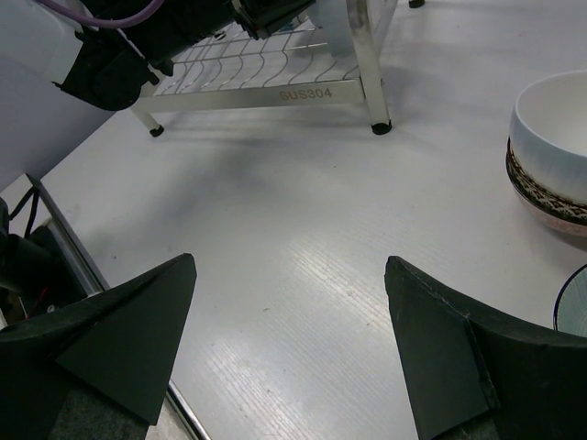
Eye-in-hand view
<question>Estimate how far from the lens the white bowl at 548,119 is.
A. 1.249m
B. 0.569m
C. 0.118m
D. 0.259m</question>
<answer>D</answer>
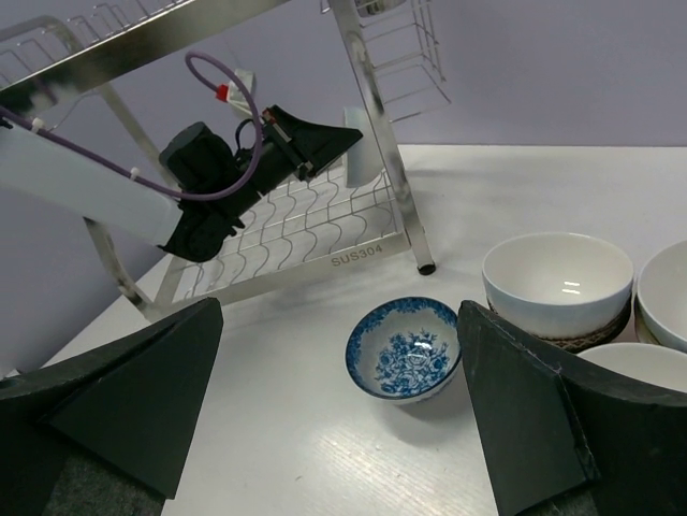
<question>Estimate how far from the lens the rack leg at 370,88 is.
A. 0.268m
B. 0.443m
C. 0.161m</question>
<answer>B</answer>
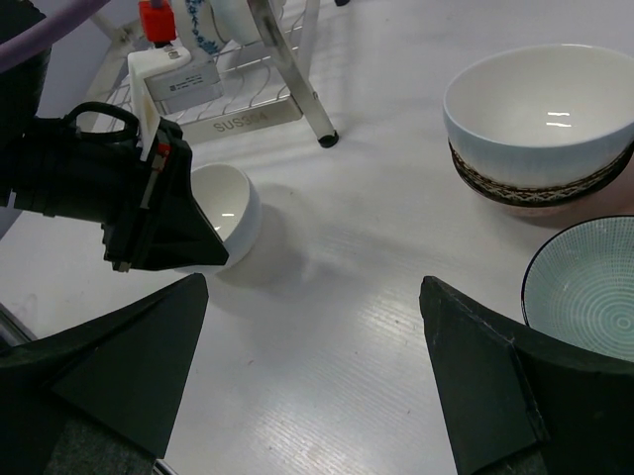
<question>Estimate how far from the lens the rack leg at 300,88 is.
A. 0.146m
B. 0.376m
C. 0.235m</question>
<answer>B</answer>
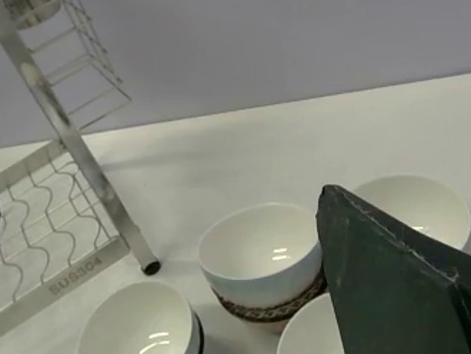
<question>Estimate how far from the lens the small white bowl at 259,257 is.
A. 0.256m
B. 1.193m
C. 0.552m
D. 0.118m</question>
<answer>C</answer>
